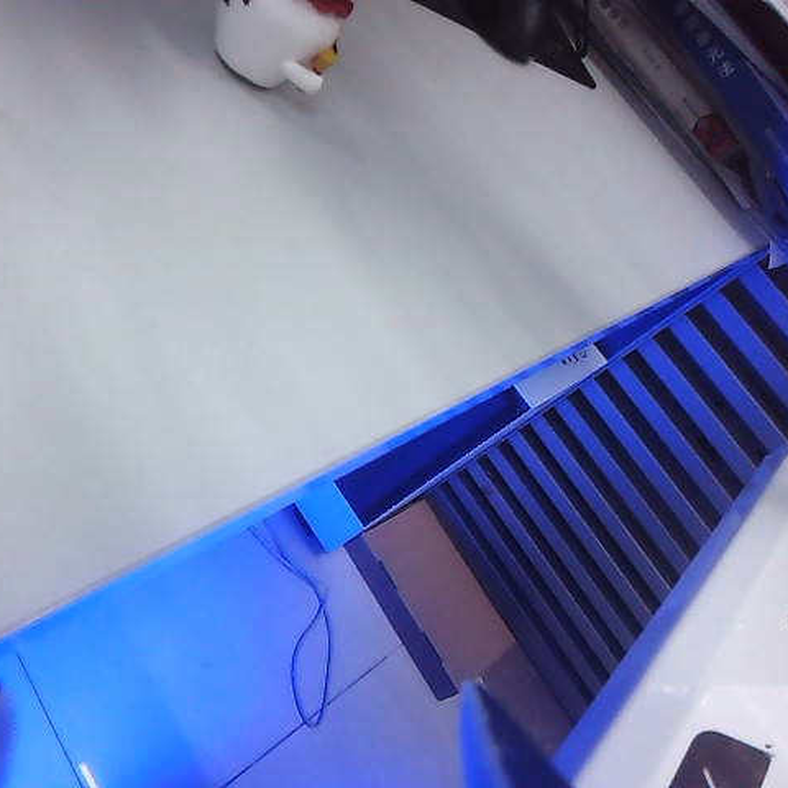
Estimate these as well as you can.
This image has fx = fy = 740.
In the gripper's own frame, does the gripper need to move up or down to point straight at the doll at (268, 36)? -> up
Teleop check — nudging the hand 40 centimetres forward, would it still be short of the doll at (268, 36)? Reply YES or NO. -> NO
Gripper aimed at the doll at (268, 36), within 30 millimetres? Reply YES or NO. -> NO
